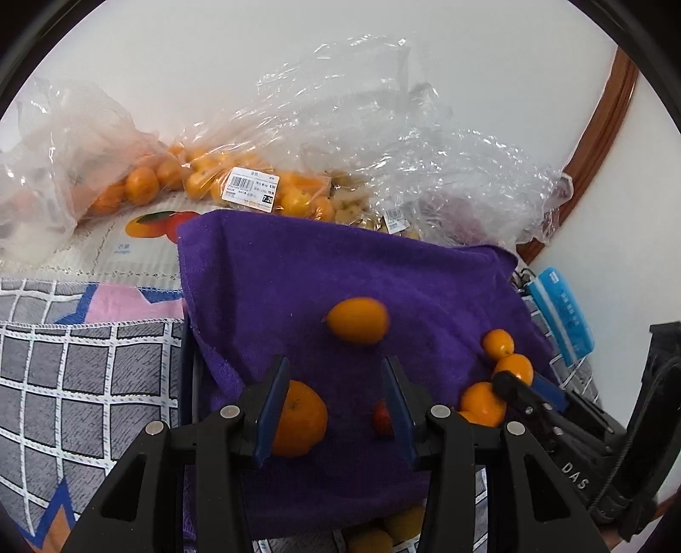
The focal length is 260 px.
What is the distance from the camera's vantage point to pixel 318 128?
0.233m

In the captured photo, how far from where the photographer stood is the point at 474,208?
26.6 centimetres

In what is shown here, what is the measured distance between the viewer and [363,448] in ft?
0.449

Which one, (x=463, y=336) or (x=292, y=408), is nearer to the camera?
(x=292, y=408)

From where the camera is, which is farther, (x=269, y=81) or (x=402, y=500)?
(x=269, y=81)

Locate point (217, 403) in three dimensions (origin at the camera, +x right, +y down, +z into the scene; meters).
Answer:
(-0.062, 0.056, 0.119)

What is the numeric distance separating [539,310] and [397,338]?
0.951 ft

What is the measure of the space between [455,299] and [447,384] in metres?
0.107

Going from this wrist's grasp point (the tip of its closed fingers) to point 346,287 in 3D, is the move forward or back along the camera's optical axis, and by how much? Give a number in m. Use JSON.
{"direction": "forward", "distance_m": 0.089}

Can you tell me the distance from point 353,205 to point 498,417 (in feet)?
0.792

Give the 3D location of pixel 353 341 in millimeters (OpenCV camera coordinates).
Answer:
(12, 32, 178)

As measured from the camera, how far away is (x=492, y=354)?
21.3 cm

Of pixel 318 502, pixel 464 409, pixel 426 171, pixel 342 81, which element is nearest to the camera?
pixel 318 502

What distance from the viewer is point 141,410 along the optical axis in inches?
4.08

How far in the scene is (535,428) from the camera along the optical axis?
0.353 ft

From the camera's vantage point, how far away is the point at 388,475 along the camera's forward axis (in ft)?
0.424

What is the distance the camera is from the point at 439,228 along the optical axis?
0.962ft

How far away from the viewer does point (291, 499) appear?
10.3 centimetres

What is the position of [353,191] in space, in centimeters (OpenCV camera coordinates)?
(1.9, -11.2, 26.7)

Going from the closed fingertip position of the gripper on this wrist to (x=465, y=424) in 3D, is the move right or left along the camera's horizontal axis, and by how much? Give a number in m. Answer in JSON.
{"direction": "right", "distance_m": 0.041}

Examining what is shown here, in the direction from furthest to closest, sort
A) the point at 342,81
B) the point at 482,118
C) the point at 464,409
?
the point at 482,118, the point at 342,81, the point at 464,409

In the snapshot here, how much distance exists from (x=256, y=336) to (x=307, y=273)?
2.80 inches

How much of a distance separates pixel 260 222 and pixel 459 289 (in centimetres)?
22.1

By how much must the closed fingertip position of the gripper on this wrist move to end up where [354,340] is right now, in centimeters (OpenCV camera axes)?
(1.3, -0.4, 4.7)

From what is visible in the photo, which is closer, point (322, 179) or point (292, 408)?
point (292, 408)

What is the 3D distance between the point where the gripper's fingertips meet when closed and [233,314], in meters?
0.078

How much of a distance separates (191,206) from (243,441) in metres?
0.241
